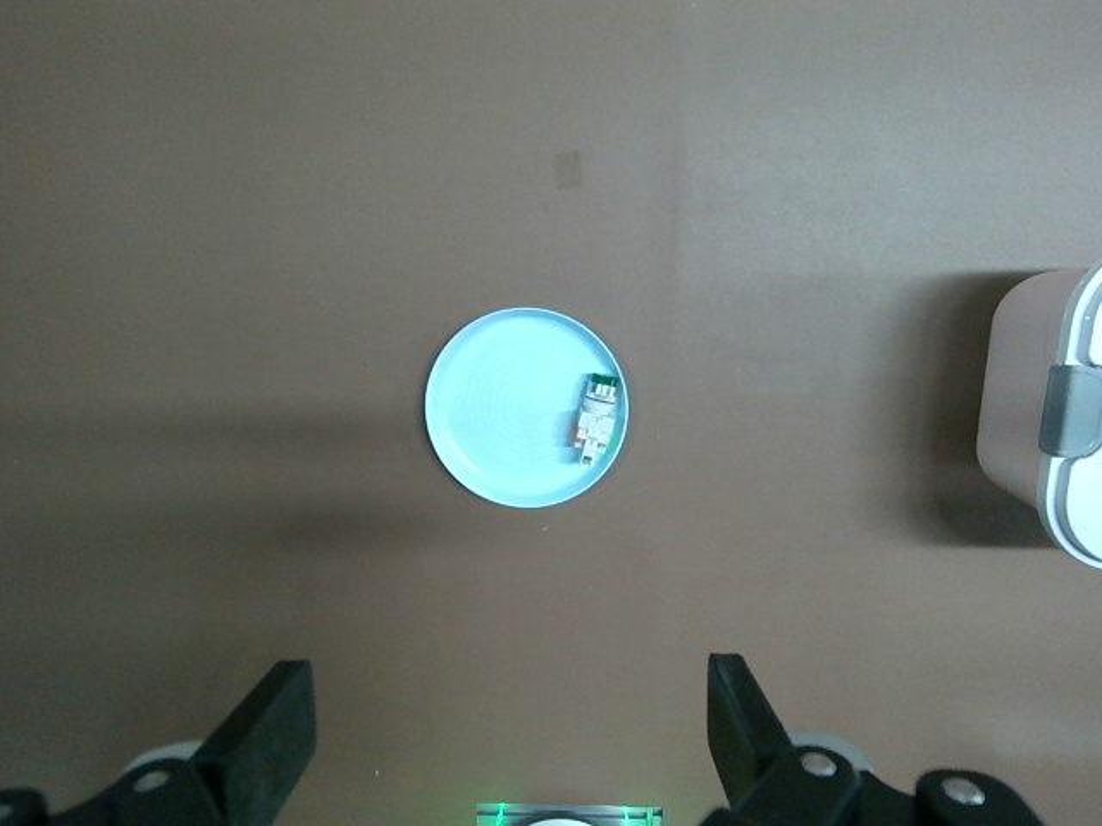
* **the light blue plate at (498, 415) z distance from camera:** 0.624m
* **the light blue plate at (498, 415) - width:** 0.189m
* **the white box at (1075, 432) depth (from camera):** 0.459m
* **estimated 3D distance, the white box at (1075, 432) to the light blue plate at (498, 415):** 0.446m
